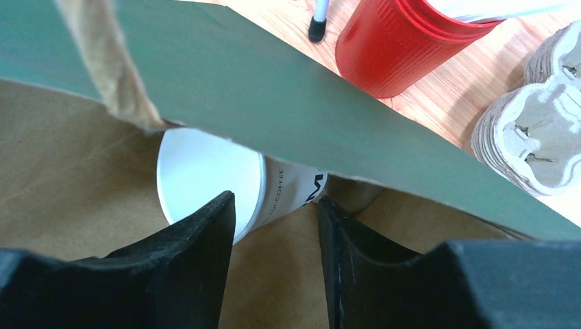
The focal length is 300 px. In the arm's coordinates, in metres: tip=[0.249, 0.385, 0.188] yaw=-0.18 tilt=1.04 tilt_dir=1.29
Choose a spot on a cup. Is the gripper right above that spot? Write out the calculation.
Cup: pixel (400, 38)
Where the gripper would land: (258, 203)
Offset right in the image ~ 0.111 m
Offset up in the image ~ 0.134 m
Image right, in the arm's axes = (cos(yaw), sin(yaw)) = (cos(-0.18), sin(-0.18)) = (0.984, -0.179)
Image up, in the arm's axes = (-sin(yaw), cos(yaw)) = (0.179, 0.984)
Move = offset right * image right + offset up * image up = 0.111 * (0.984, -0.179) + 0.134 * (0.179, 0.984) = (0.133, 0.112) m
Goal = tip + move = (0.249, 0.385) + (0.133, 0.112) = (0.382, 0.497) m
Distance to move = sqrt(0.133**2 + 0.112**2) = 0.174 m
Lined up (within 0.02 m)? 0.174 >= 0.02, so no
